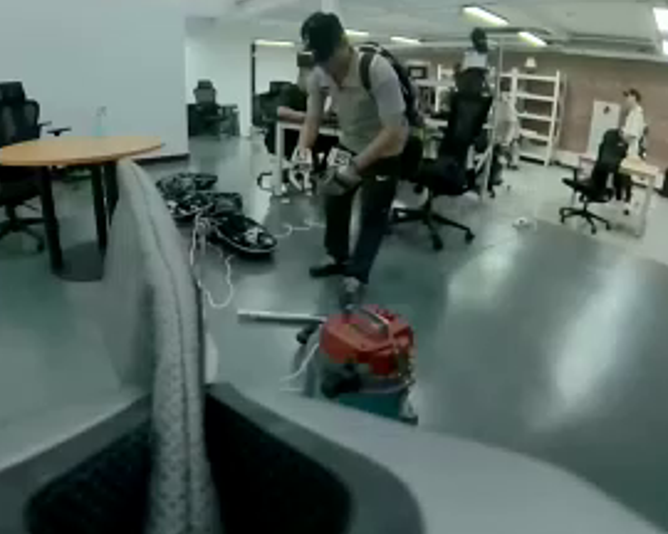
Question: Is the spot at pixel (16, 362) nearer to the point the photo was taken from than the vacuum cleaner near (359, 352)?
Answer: No.

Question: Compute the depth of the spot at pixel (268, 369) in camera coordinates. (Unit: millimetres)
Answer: About 1515 mm.

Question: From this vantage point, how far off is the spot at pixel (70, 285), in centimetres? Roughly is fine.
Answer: About 172 cm.

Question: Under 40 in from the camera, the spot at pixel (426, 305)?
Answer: No.

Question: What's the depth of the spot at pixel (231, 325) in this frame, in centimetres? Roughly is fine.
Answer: About 172 cm.

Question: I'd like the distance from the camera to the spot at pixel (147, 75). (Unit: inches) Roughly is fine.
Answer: About 150 in.

